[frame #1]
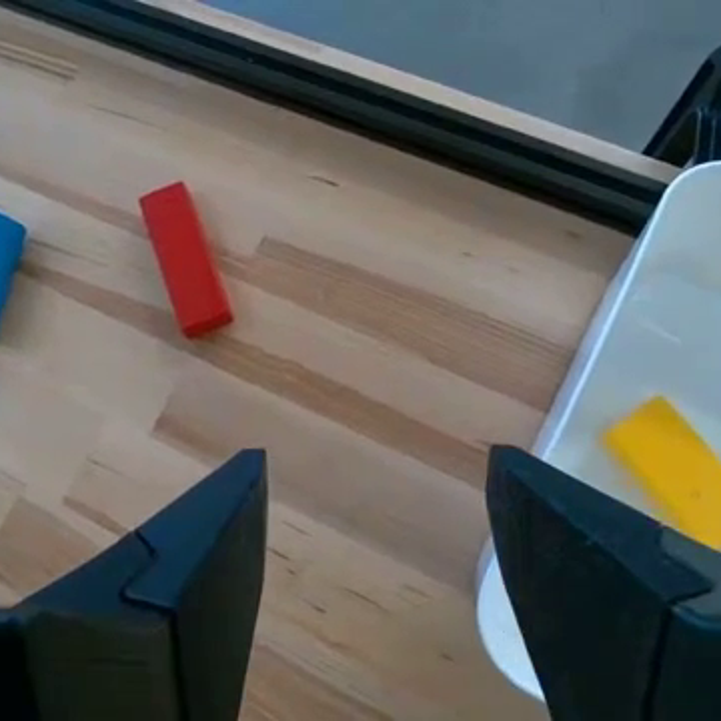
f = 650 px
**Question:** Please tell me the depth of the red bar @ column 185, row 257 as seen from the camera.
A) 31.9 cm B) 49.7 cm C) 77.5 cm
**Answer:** A)

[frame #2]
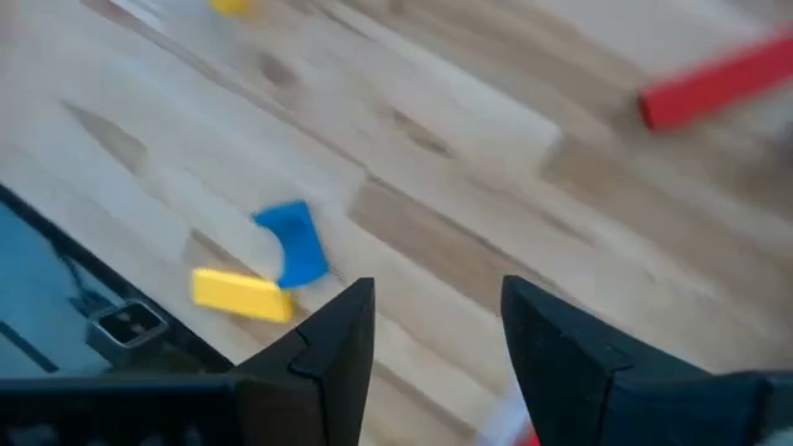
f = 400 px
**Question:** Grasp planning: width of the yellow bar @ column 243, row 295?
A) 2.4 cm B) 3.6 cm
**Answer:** B)

